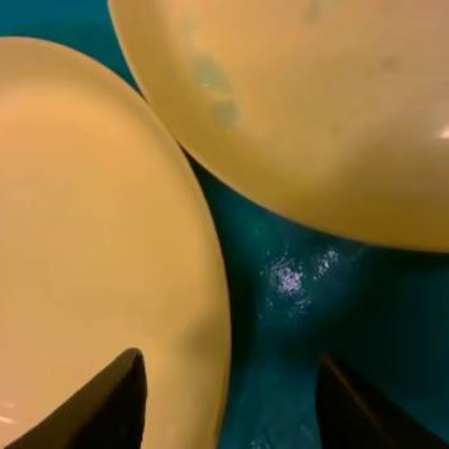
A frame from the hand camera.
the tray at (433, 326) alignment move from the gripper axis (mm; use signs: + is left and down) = (-55, 0)
